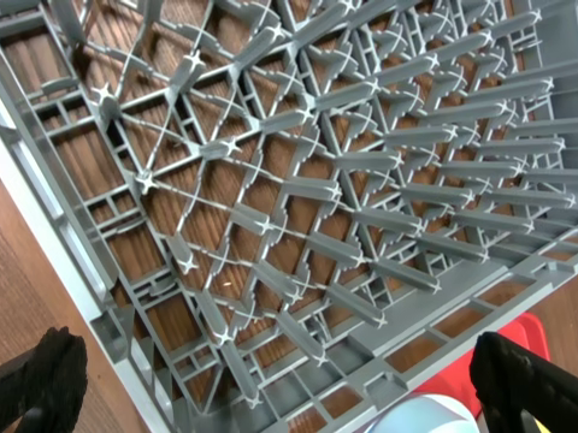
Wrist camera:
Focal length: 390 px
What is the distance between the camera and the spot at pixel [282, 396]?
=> approx. 32.6 cm
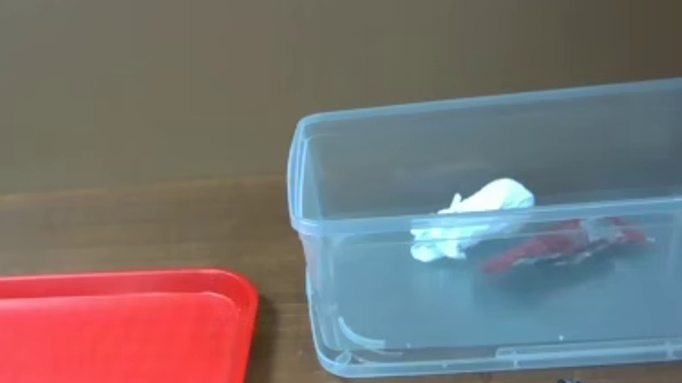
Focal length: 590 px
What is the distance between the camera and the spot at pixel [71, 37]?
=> approx. 56.6 cm
